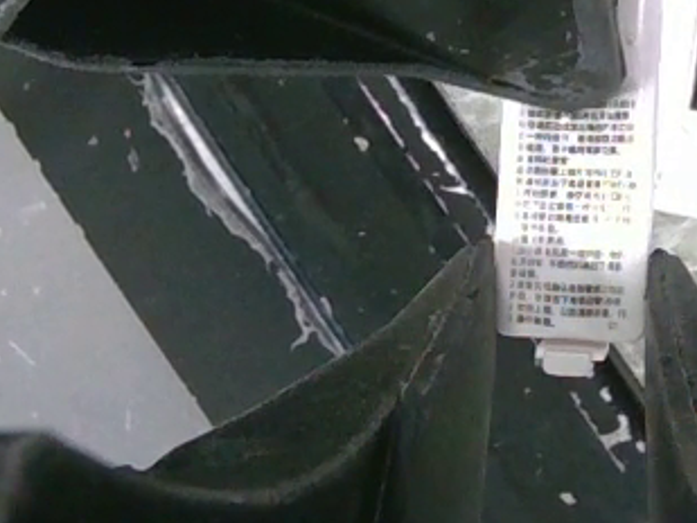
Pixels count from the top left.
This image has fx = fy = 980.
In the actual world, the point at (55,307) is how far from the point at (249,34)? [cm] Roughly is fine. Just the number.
25
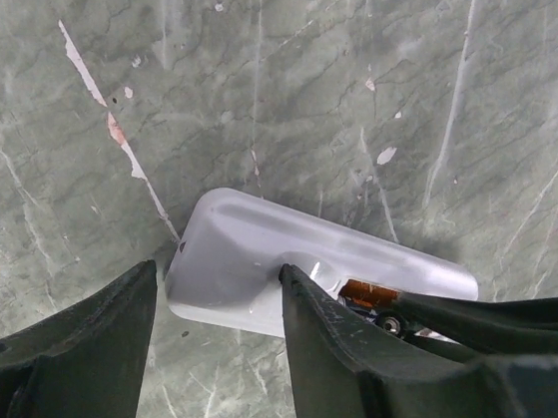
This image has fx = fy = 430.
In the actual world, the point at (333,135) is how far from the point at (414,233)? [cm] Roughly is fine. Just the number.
6
